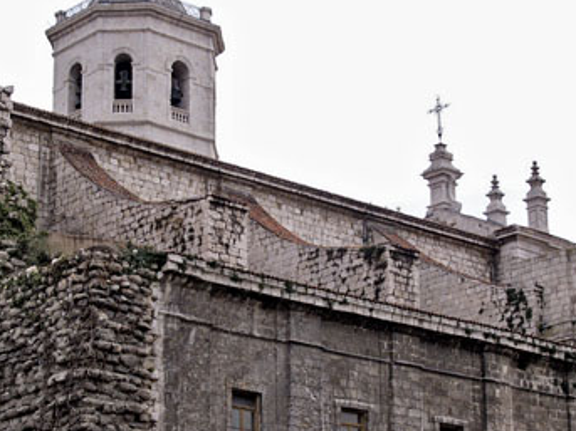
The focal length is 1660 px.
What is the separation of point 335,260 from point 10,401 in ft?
30.5

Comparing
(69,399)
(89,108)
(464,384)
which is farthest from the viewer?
(89,108)

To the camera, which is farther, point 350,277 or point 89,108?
point 89,108

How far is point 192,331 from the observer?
3193 centimetres

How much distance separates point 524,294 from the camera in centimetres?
4680

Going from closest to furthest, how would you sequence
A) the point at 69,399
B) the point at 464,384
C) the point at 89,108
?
the point at 69,399
the point at 464,384
the point at 89,108

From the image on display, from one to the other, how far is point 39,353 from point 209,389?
3334 millimetres

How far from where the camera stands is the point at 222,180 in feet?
140

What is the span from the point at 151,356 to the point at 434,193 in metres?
31.7

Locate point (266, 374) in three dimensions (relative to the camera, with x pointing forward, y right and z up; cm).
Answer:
(3326, -44, -321)

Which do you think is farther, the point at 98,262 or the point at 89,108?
the point at 89,108

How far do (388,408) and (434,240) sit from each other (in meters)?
13.5

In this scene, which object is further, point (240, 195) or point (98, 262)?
point (240, 195)

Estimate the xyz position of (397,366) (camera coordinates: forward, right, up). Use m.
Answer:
(35.79, 2.37, -3.28)

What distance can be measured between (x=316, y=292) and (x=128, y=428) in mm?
5794

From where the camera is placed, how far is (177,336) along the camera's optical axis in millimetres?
31657

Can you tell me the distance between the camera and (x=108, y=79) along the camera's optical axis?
48.1 metres

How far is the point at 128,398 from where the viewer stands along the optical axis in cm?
3040

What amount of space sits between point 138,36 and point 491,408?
17295 mm

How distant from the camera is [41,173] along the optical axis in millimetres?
38456

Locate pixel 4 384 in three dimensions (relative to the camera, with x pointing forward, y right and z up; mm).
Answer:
(32276, -5555, -3318)

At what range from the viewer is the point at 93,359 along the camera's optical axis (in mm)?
30122

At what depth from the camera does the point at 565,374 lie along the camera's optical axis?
39903 mm
